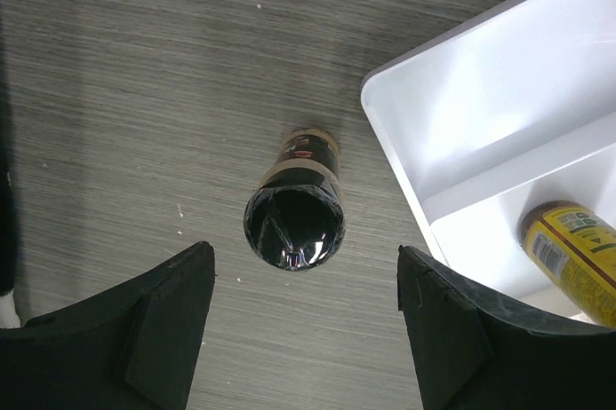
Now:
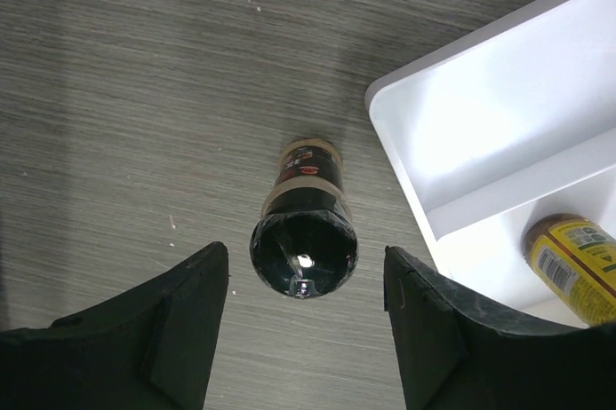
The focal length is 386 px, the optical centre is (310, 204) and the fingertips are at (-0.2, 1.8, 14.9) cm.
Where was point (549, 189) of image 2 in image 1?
[545, 171]
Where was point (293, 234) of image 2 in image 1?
[282, 208]
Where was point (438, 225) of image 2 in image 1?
[432, 211]
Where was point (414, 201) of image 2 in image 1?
[407, 188]
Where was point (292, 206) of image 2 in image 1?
[281, 181]
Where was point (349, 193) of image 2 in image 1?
[347, 181]
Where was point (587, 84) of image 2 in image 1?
[578, 72]
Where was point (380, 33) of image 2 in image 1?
[374, 26]
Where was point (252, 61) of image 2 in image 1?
[254, 56]
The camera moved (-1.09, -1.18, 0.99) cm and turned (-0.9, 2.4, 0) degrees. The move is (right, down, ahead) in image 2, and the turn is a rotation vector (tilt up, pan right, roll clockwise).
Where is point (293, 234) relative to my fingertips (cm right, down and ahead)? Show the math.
In image 1: (282, 208)
Lens distortion: small
Corrected for the turn = (282, 208) rotated by (0.9, -2.4, 0) degrees = (266, 202)
Parallax in y = 202 − 234 = -32 px
Pixels from centre = 202 − 204 = -2 px
Depth = (focal length × move down − pixels from centre × move ahead) / parallax = (386 × (-1.18) − (-2) × 0.99) / (-32) = (-455.48 − (-1.98)) / (-32) = -453.5 / (-32) = 14.2 cm
Right of the camera = (x − centre x) × depth / focal length = (293 − 310) × 14.2 / 386 = -0.6 cm
Down from the camera = (y − centre y) × depth / focal length = (234 − 204) × 14.2 / 386 = 1.1 cm
From the fingertips = (right, down, depth) − fingertips = (-0.6, 1.1, 14.2) − (-0.2, 1.8, 14.9) = (-0.4, -0.7, -0.7) cm
Is that point where the fingertips would close? yes
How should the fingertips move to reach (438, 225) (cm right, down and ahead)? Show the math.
In image 1: (432, 211)
Lens distortion: small
Corrected for the turn = (432, 211) rotated by (0.9, -2.4, 0) degrees = (414, 205)
Parallax in x = 414 − 438 = -24 px
Pixels from centre = 414 − 310 = 104 px
Depth = (focal length × move right − pixels from centre × move ahead) / parallax = (386 × (-1.09) − 104 × 0.99) / (-24) = (-420.74 − 102.96) / (-24) = -523.7 / (-24) = 21.8 cm
Right of the camera = (x − centre x) × depth / focal length = (438 − 310) × 21.8 / 386 = 7.2 cm
Down from the camera = (y − centre y) × depth / focal length = (225 − 204) × 21.8 / 386 = 1.2 cm
From the fingertips = (right, down, depth) − fingertips = (7.2, 1.2, 21.8) − (-0.2, 1.8, 14.9) = (7.4, -0.6, 6.9) cm
Is that point where the fingertips would close? no
